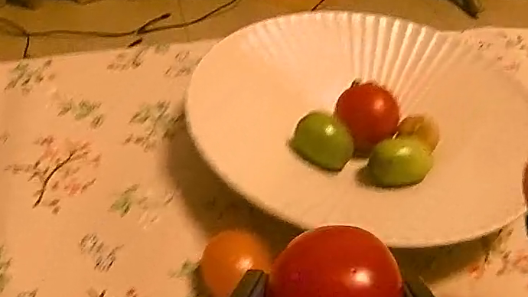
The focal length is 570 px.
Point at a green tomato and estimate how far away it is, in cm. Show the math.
Pixel: (322, 141)
Edges: (296, 126), (352, 154)
Size in the image = sqrt((352 - 296)^2 + (154 - 126)^2) = 63 px
True size ≈ 3.4 cm
Distance from the camera = focal length * true size / size in the image = 570 * 3.4 / 63 = 30.8 cm
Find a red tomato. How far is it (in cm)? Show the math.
Pixel: (335, 275)
Edges: (267, 290), (401, 284)
Size in the image = sqrt((401 - 267)^2 + (290 - 284)^2) = 134 px
True size ≈ 3.3 cm
Distance from the camera = focal length * true size / size in the image = 570 * 3.3 / 134 = 14.0 cm
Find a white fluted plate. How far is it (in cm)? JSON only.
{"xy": [280, 69], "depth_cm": 36.3}
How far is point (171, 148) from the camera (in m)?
0.326
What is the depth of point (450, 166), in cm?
33.0
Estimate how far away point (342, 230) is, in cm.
14.5
